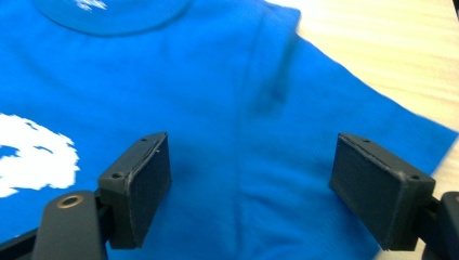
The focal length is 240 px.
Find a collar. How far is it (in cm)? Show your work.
Position in the image: (107, 13)
Endpoints: (48, 17), (174, 17)
Span in pixels = 174 − 48 = 126 px
Real span ≈ 8.6 cm
Depth = focal length × real span / span in pixels = 240 × 8.6 / 126 = 16.4 cm
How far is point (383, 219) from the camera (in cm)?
6.7
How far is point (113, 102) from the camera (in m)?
0.11
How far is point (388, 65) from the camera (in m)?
0.14
